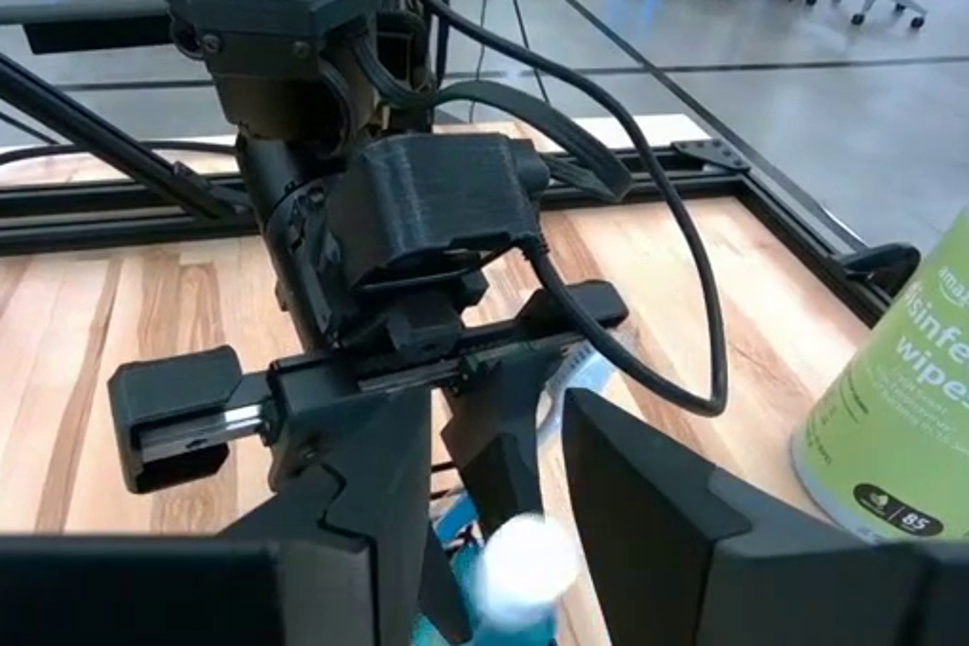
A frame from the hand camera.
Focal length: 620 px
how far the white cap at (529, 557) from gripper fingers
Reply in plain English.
My estimate: 0.097 m.
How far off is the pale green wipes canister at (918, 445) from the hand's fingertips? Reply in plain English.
Around 0.308 m, I'd say.
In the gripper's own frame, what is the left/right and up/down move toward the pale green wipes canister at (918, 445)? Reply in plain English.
It's 0.230 m right and 0.117 m down in the gripper's frame.
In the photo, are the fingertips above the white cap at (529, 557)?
Yes.
